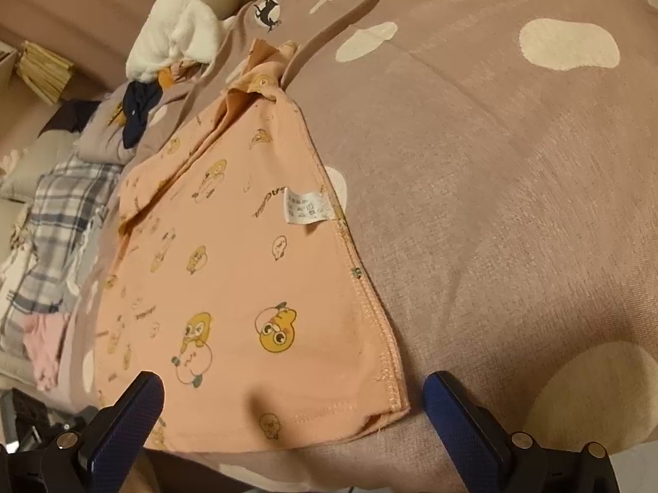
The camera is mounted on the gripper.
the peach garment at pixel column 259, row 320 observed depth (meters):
0.151
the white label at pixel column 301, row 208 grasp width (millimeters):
23
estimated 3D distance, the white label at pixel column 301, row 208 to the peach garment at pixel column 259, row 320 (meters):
0.058
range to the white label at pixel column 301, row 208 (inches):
5.9
